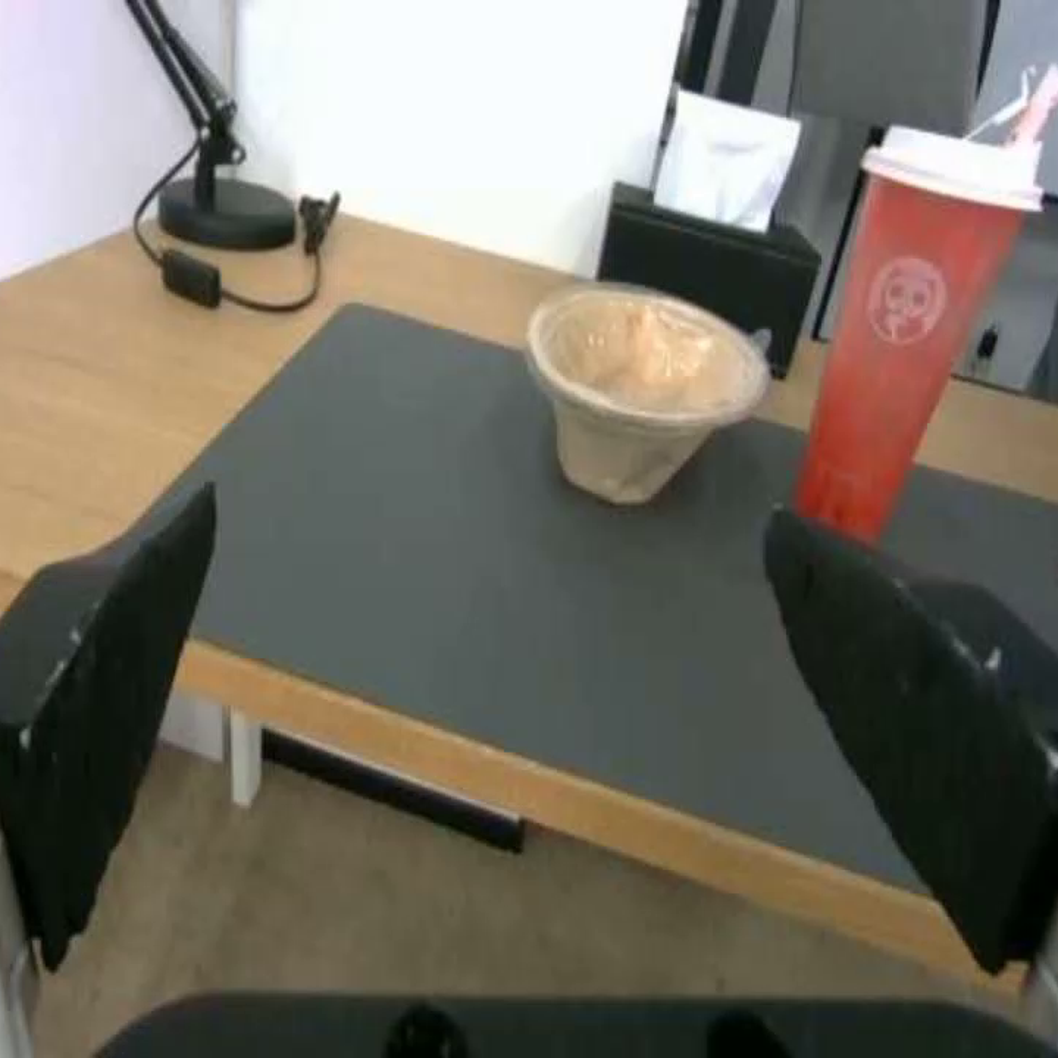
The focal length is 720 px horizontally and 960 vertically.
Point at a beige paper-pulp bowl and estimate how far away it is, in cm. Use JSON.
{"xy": [641, 372], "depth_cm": 54.2}
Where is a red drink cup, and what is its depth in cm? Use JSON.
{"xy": [949, 200], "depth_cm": 37.7}
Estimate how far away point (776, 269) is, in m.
0.674
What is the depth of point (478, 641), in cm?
33.3
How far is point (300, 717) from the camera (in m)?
0.304
